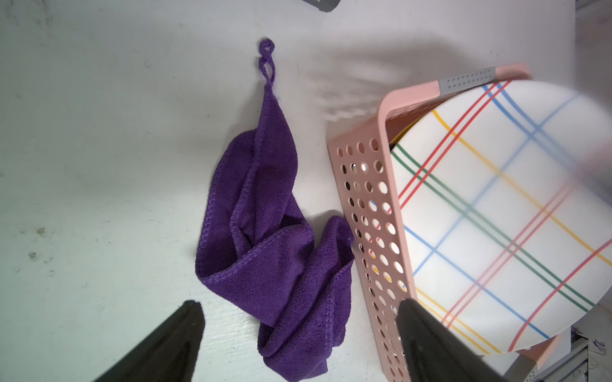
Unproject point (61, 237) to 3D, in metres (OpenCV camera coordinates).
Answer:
(-0.161, 0.031, 0.144)

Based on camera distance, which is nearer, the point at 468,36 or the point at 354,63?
the point at 354,63

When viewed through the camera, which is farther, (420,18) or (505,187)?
(420,18)

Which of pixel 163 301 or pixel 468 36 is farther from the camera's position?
pixel 468 36

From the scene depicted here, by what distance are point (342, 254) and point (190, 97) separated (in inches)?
7.11

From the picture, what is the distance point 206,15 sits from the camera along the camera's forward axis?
17.3 cm

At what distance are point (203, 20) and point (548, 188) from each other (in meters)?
0.35

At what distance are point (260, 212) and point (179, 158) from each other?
0.245ft

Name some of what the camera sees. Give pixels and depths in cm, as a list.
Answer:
- purple cloth [265, 258]: 16.5 cm
- pink basket [413, 93]: 15.0 cm
- counter [99, 166]: 15.0 cm

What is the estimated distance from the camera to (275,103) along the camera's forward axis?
18.2 cm

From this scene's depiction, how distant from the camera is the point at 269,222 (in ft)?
0.58

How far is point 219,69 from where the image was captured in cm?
17.8

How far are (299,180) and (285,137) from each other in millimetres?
42

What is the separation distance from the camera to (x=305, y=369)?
0.569 feet

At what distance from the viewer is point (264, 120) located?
0.583ft

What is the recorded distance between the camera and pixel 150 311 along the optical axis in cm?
16.3

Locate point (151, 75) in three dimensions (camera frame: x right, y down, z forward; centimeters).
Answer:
(-11.3, -7.9, 16.0)

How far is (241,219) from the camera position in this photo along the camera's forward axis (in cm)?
17.8
